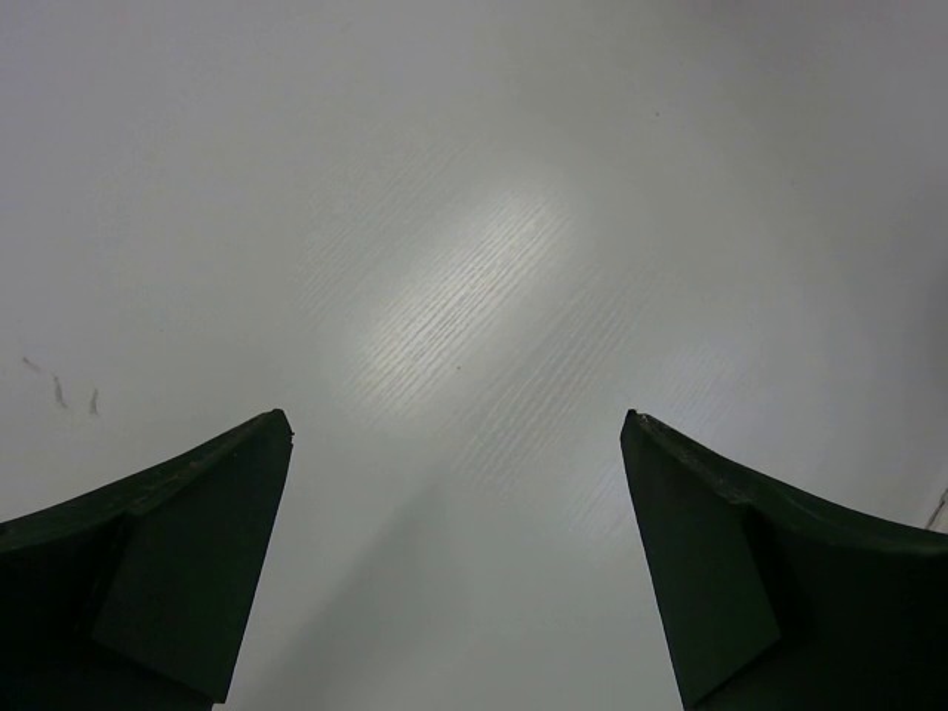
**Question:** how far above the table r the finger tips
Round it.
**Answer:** about 19cm

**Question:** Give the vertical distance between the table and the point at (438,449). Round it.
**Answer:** about 0cm

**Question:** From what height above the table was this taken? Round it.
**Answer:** about 34cm

